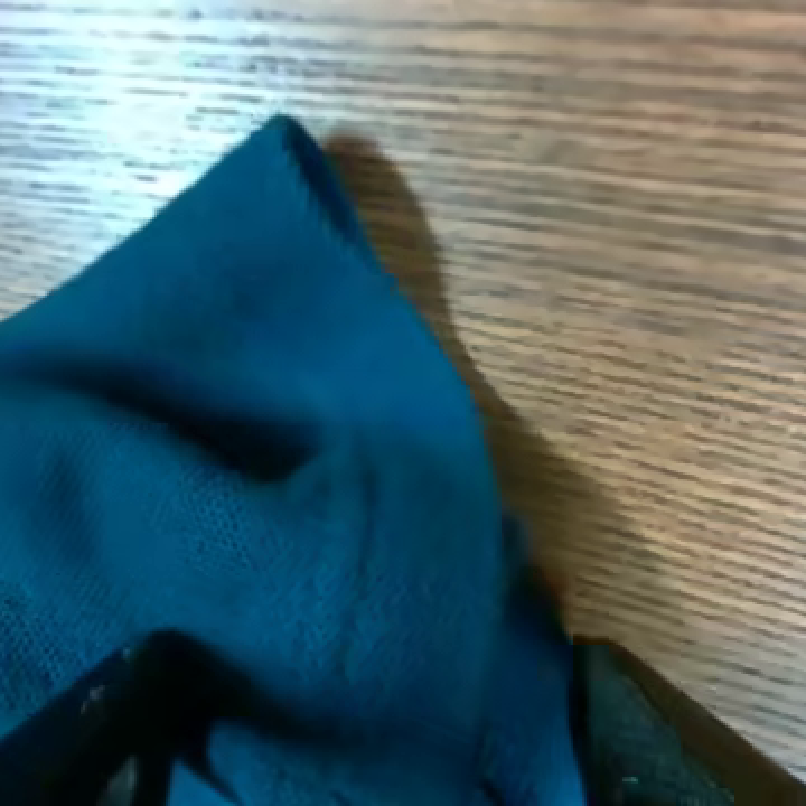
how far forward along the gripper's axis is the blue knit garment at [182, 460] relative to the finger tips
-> 1.4 cm
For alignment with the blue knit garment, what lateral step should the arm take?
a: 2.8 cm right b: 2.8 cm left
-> b
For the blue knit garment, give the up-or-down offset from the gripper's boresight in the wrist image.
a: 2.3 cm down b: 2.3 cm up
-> b
